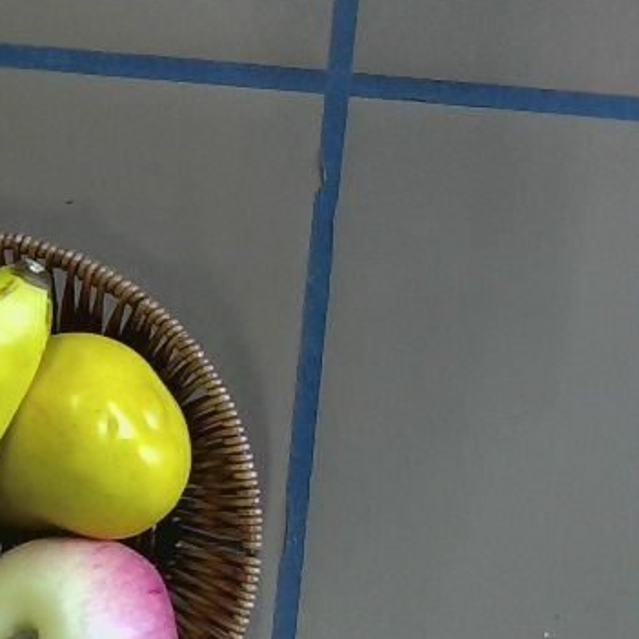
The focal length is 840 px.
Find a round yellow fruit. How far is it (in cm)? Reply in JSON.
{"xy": [88, 434], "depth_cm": 28.2}
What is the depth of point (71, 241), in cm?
36.3
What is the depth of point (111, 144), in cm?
36.1
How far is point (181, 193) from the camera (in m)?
0.361
